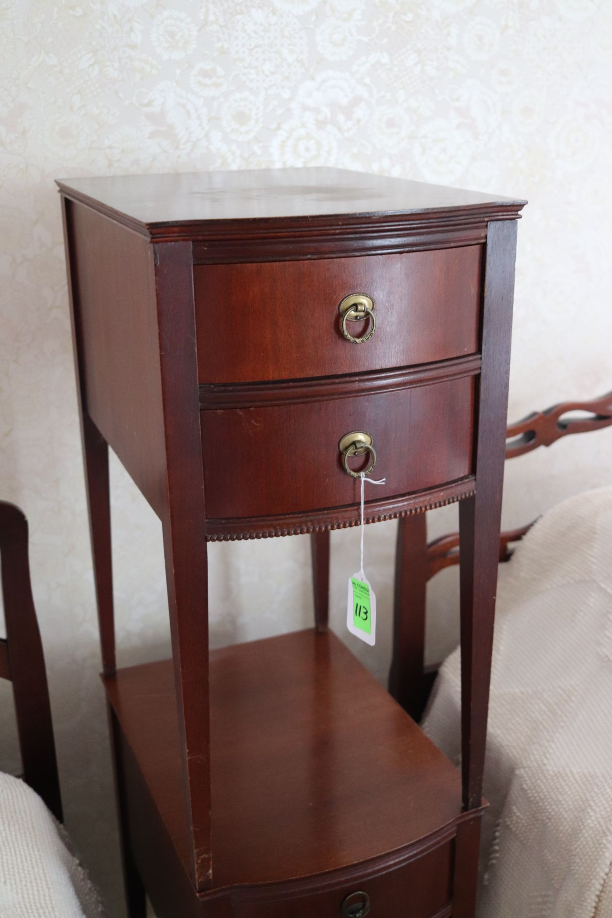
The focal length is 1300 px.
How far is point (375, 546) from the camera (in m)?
1.95
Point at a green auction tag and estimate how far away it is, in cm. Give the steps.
Position in the image: (362, 608)
Edge pixels: (357, 573), (371, 646)
Span in the image = √((371 - 357)² + (646 - 573)²) = 74 px
Actual span ≈ 7.7 cm
Depth = focal length × actual span / span in the image = 1300 × 7.7 / 74 = 135.3 cm
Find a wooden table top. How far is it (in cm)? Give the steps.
Position in the image: (267, 196)
Edge pixels: (61, 189), (520, 200)
Span in the image = √((520 - 61)² + (200 - 189)²) = 459 px
Actual span ≈ 46.4 cm
Depth = focal length × actual span / span in the image = 1300 × 46.4 / 459 = 131.4 cm
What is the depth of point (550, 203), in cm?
188.7
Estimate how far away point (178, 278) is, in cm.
115.0
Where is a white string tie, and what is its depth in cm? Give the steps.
Position in the image: (362, 523)
Edge pixels: (360, 578), (370, 478)
Span in the image = √((370 - 360)² + (578 - 478)²) = 100 px
Actual span ≈ 9.8 cm
Depth = focal length × actual span / span in the image = 1300 × 9.8 / 100 = 127.4 cm
